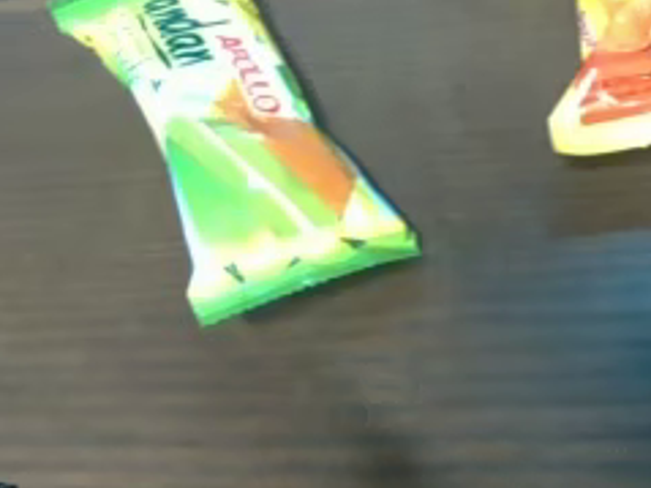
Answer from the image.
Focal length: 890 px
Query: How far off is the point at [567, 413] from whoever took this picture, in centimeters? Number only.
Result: 19.9
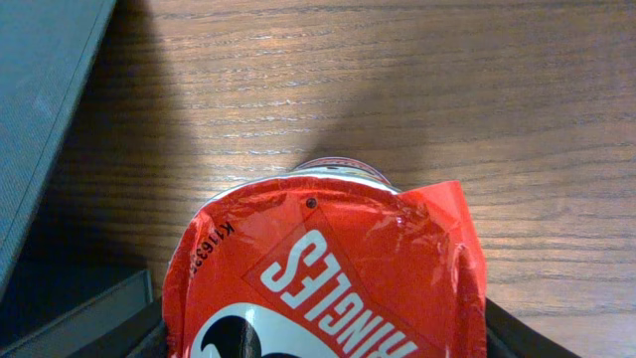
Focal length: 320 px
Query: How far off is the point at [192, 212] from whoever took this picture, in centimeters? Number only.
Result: 17.5
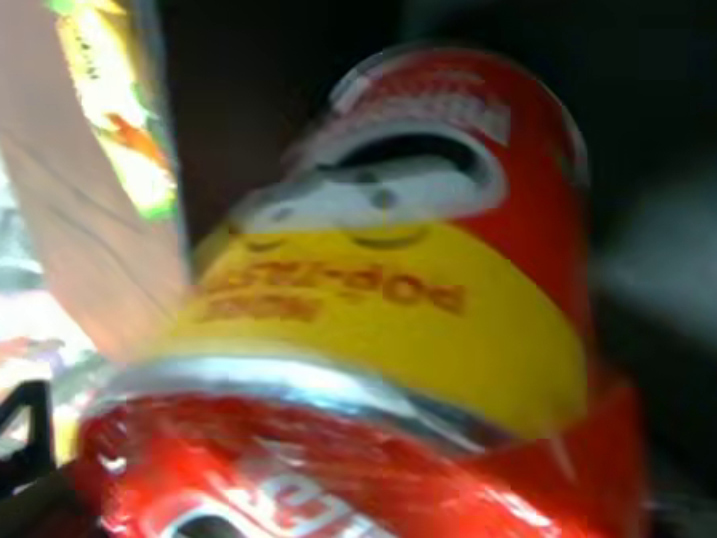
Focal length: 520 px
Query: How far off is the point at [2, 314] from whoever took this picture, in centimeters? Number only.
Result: 101.4
